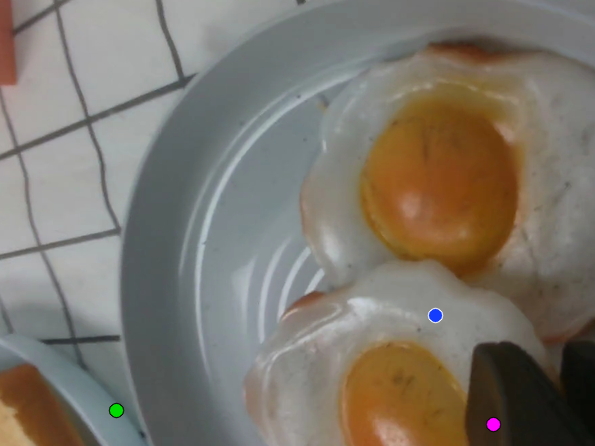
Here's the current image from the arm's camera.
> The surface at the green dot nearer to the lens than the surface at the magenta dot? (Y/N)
N.
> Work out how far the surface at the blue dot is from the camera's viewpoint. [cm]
The surface at the blue dot appears at a camera distance of 12.4 cm.
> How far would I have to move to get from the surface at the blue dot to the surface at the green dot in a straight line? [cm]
The estimated distance from the surface at the green dot to the surface at the blue dot is 15.4 cm.
